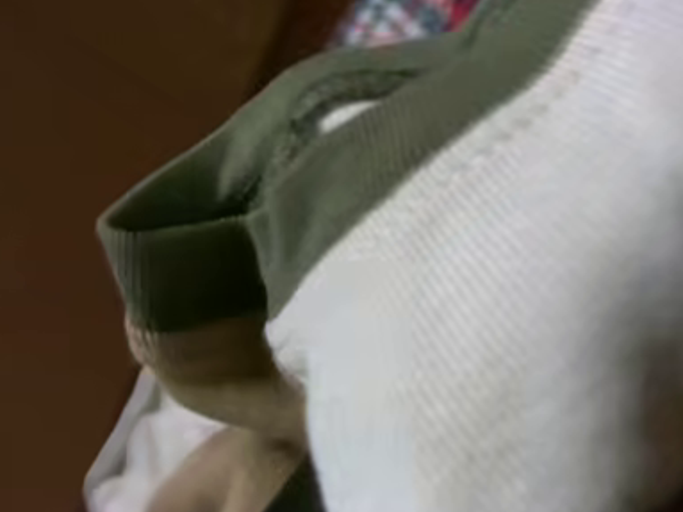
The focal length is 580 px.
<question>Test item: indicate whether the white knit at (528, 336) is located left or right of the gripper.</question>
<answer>right</answer>
